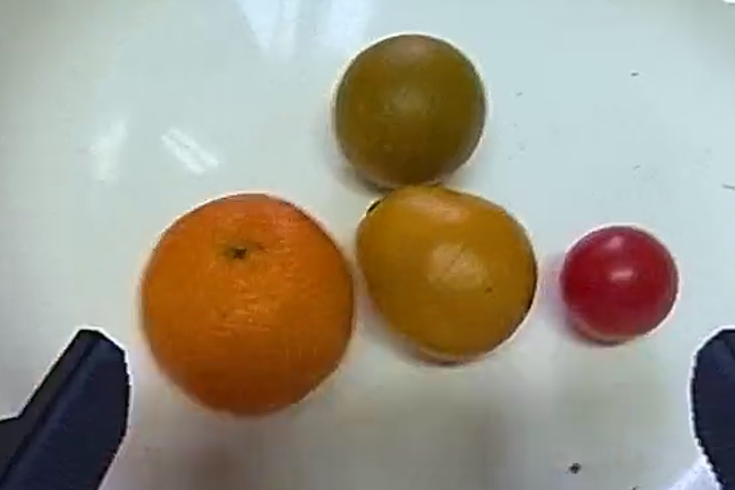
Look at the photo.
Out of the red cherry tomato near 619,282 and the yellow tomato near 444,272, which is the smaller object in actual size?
The red cherry tomato.
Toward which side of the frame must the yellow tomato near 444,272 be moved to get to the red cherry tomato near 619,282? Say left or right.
Right.
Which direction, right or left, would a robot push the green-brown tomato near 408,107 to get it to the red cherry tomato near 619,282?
Right.
